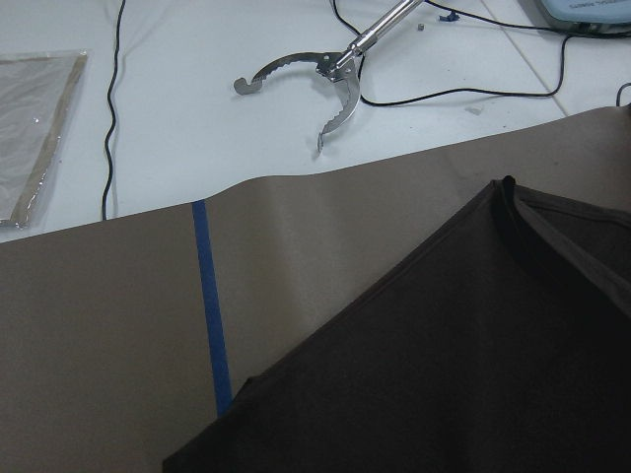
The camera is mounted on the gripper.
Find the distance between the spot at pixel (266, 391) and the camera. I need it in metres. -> About 0.266 metres from the camera.
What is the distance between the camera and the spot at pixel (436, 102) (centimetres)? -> Looks like 54.6 centimetres.
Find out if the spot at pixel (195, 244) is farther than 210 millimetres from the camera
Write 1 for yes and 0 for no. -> 1
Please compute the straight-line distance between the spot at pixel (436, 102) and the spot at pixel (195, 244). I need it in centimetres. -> Approximately 35.5 centimetres.
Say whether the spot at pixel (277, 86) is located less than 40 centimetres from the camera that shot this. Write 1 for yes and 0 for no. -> 0
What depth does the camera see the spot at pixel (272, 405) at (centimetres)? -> That's 26.2 centimetres.
